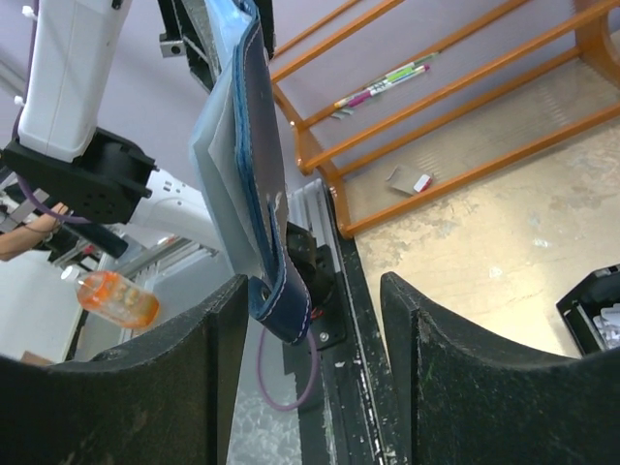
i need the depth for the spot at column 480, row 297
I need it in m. 0.505
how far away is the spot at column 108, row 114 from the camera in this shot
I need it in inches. 26.8
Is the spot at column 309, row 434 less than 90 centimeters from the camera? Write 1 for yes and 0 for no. 1
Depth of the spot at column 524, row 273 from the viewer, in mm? 491
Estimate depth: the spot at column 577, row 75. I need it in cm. 62.4
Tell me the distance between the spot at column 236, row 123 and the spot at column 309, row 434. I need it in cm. 50.1
